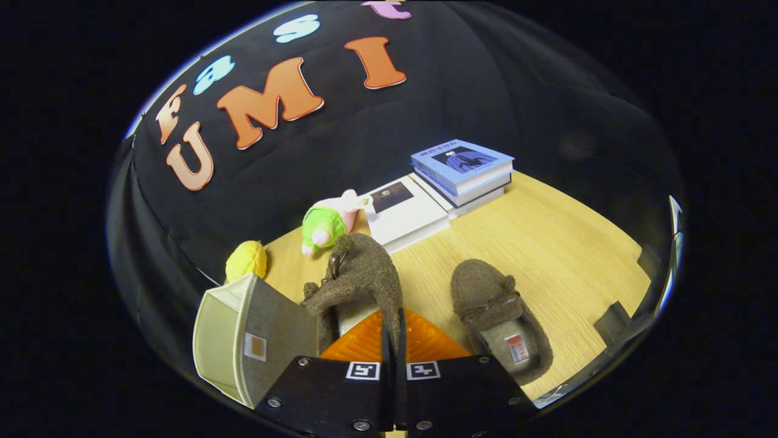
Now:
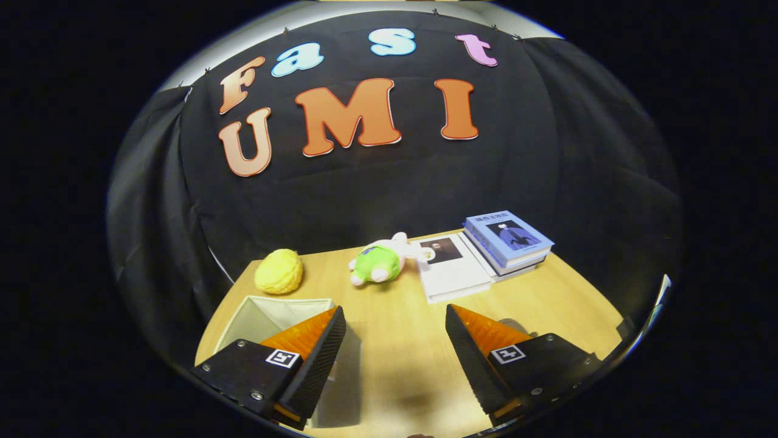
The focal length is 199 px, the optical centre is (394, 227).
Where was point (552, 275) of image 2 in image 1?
[527, 197]
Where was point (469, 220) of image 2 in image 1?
[414, 157]
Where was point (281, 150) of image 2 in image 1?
[219, 153]
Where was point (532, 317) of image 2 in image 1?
[508, 250]
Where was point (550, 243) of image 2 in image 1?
[510, 158]
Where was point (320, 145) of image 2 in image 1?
[250, 135]
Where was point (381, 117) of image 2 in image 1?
[298, 91]
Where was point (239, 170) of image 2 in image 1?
[192, 185]
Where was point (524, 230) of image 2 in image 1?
[477, 152]
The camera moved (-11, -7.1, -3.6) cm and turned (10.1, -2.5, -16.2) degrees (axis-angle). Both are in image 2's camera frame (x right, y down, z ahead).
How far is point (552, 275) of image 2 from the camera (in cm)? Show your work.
Same point in image 1: (527, 197)
Lens distortion: too large to triangulate
Depth ≈ 40.8 cm
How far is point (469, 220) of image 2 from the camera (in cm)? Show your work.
Same point in image 1: (414, 157)
Lens distortion: too large to triangulate
Depth ≈ 57.2 cm
